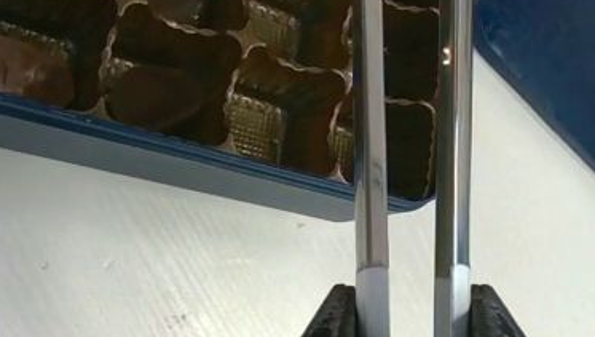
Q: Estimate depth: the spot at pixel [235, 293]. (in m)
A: approximately 0.293 metres
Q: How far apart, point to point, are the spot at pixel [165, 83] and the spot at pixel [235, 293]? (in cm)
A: approximately 9.0 centimetres
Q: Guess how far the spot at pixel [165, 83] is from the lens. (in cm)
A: approximately 26.2 centimetres
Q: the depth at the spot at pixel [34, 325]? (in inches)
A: approximately 10.2 inches
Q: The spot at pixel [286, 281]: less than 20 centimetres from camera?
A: nope
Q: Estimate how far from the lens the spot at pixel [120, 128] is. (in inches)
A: approximately 8.9 inches
